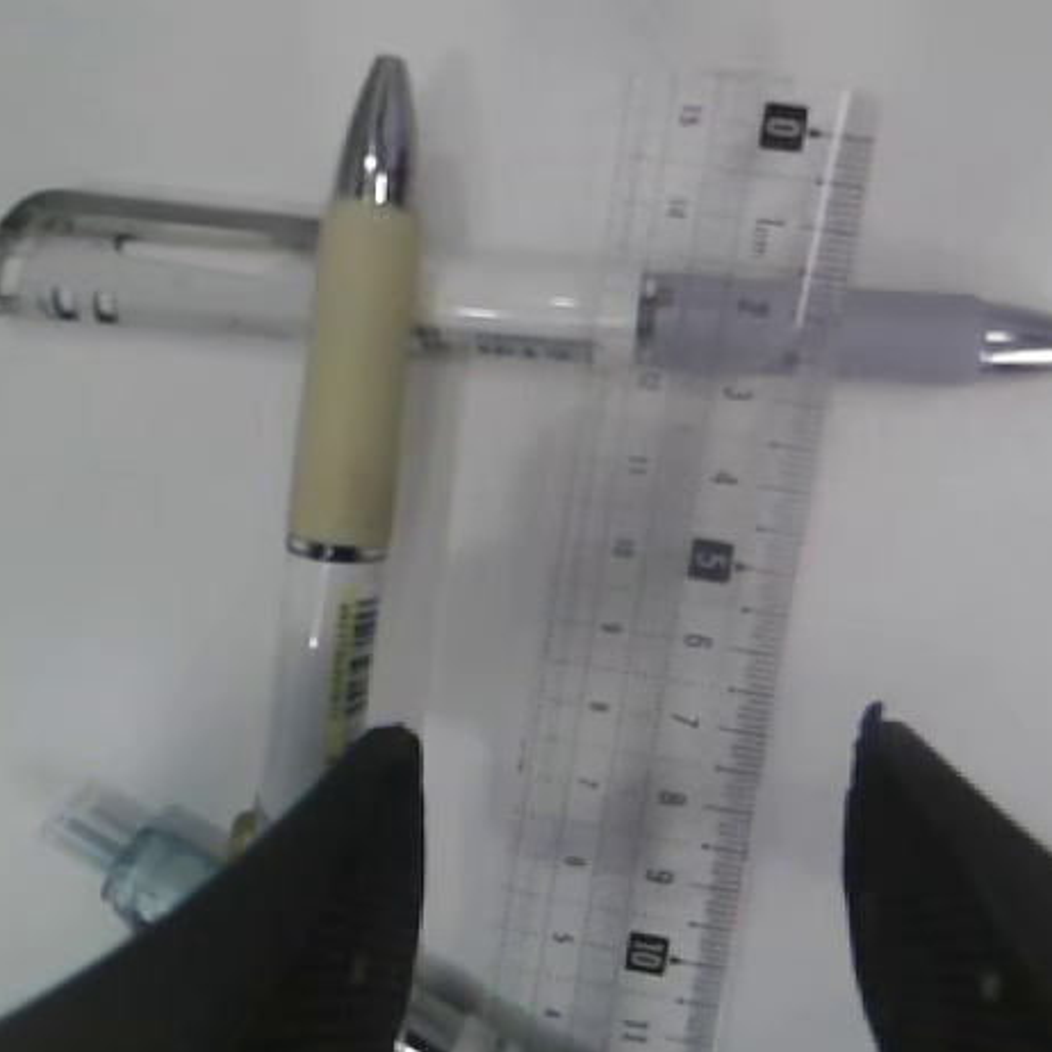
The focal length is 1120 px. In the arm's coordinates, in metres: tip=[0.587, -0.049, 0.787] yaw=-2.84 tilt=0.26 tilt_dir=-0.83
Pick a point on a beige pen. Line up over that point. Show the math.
Beige pen: pixel (349, 431)
Going straight down, the gripper lands at: (650, 737)
Error right in the image ~ -0.033 m
Error up in the image ~ 0.040 m
Image right, in the arm's axes = (cos(yaw), sin(yaw)) = (cos(-2.84), sin(-2.84)) = (-0.955, -0.297)
Image up, in the arm's axes = (-sin(yaw), cos(yaw)) = (0.297, -0.955)
Move = error right * image right + error up * image up = -0.033 * (-0.955, -0.297) + 0.040 * (0.297, -0.955) = (0.043, -0.028) m
New position = tip + move = (0.587, -0.049) + (0.043, -0.028) = (0.630, -0.077) m
Length of the move = sqrt(0.043**2 + (-0.028)**2) = 0.051 m
Lined up before the move (within 0.02 m)? 0.051 >= 0.02, so no
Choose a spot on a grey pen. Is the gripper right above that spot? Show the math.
Grey pen: pixel (76, 256)
Going straight down, the gripper lands at: (650, 737)
Error right in the image ~ -0.070 m
Error up in the image ~ 0.060 m
Image right, in the arm's axes = (cos(yaw), sin(yaw)) = (cos(-2.84), sin(-2.84)) = (-0.955, -0.297)
Image up, in the arm's axes = (-sin(yaw), cos(yaw)) = (0.297, -0.955)
Move = error right * image right + error up * image up = -0.070 * (-0.955, -0.297) + 0.060 * (0.297, -0.955) = (0.085, -0.037) m
New position = tip + move = (0.587, -0.049) + (0.085, -0.037) = (0.672, -0.086) m
Length of the move = sqrt(0.085**2 + (-0.037)**2) = 0.093 m
Lined up (within 0.02 m)? 0.093 >= 0.02, so no
